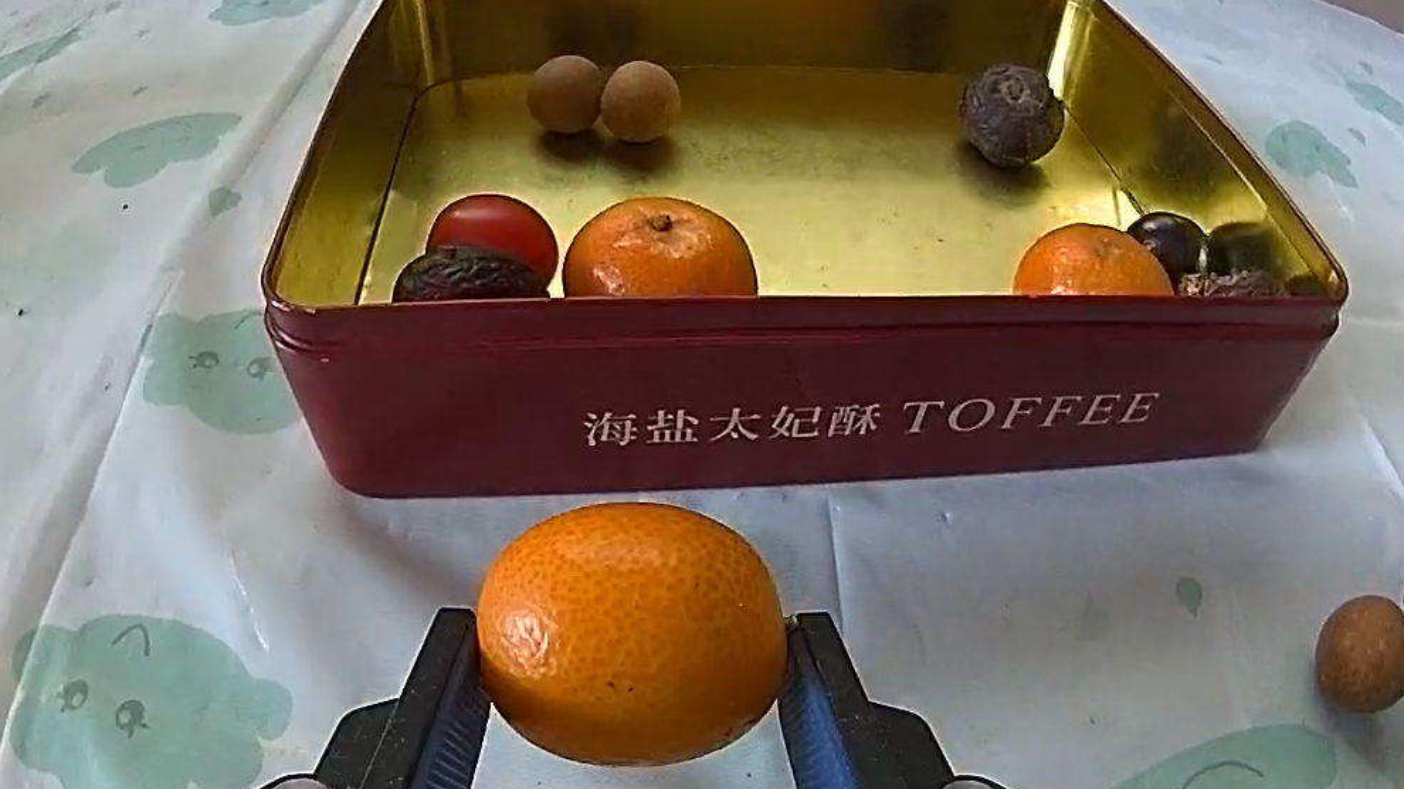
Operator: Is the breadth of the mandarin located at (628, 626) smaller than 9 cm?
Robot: yes
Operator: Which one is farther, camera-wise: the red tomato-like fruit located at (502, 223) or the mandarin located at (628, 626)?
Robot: red tomato-like fruit
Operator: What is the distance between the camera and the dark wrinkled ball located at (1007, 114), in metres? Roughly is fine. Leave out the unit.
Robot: 0.25
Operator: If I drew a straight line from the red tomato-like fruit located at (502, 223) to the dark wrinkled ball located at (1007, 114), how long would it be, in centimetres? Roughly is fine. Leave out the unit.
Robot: 16
